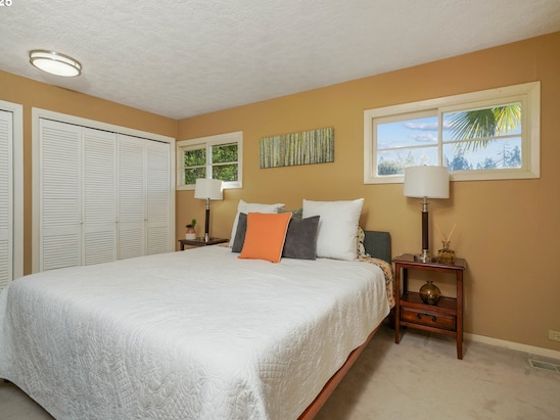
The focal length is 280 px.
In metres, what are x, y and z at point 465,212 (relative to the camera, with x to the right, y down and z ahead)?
(1.63, 0.02, 2.38)

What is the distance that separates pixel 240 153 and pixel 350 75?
1.72 m

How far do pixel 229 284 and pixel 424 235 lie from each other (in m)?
1.70

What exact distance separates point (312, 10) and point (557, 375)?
300cm

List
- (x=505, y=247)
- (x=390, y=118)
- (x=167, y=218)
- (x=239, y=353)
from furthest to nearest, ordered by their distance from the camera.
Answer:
(x=167, y=218)
(x=390, y=118)
(x=505, y=247)
(x=239, y=353)

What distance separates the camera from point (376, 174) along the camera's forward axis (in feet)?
9.42

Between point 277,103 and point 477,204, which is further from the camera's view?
point 277,103

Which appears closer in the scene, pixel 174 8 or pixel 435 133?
pixel 174 8

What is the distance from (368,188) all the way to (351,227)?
62 cm

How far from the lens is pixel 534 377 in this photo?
5.92 feet

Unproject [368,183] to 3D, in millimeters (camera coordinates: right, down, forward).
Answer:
(921, -275, 2862)

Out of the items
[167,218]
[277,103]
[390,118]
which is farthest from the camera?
[167,218]

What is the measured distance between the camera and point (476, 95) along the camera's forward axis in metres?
2.33

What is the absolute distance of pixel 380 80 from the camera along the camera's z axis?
2804mm

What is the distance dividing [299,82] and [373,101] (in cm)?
82

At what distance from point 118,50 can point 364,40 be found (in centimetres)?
210

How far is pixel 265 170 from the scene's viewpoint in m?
3.64

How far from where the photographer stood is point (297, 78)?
2.95m

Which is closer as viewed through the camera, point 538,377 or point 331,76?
point 538,377

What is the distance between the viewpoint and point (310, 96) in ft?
10.7

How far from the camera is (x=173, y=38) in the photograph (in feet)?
7.51

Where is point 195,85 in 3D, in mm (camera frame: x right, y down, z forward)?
(-938, -1401, 3202)

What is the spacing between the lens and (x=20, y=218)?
301 cm
